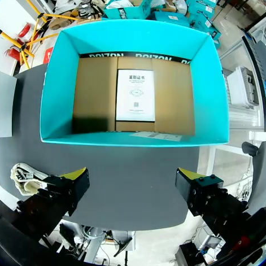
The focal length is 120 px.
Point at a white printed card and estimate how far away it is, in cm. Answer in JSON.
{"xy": [136, 95], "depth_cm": 34.8}
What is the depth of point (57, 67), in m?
0.220
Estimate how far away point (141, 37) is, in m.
0.252
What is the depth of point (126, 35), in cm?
24.6
